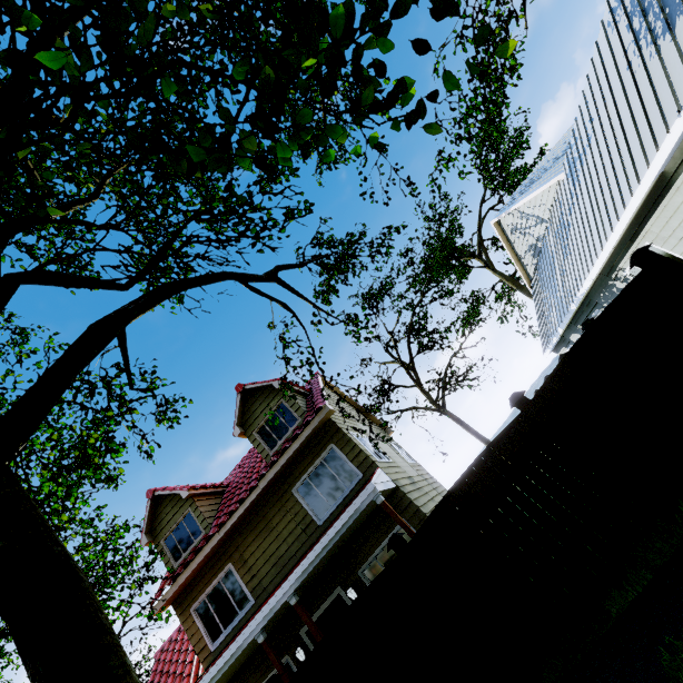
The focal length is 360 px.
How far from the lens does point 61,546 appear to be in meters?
3.23

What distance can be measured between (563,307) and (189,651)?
2059 centimetres

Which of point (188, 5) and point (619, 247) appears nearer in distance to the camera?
point (188, 5)

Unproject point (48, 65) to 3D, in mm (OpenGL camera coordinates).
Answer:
(-1700, 1598, -2094)

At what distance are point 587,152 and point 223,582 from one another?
17872 millimetres

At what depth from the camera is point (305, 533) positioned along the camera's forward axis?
10646 mm

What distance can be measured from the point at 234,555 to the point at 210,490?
111 inches

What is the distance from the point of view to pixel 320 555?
332 inches

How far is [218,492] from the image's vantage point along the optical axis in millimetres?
13677

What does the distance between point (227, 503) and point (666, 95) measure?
15.6m

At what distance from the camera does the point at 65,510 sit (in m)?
7.53

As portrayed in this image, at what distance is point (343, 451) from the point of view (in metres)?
11.0

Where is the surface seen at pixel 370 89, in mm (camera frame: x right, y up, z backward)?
(211, 1792, -2574)

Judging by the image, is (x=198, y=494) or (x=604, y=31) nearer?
(x=604, y=31)

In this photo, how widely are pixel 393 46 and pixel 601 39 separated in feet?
38.3

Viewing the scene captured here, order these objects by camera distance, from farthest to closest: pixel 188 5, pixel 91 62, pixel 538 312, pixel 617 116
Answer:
1. pixel 538 312
2. pixel 617 116
3. pixel 188 5
4. pixel 91 62

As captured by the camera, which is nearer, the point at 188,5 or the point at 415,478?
the point at 188,5

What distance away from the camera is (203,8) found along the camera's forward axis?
2932 mm

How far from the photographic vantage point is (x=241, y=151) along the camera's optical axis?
236 cm

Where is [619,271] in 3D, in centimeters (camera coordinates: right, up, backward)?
(935, 231, -1204)

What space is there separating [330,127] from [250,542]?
474 inches

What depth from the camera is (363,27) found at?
2346 mm

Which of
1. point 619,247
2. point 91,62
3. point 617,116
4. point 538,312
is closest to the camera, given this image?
point 91,62
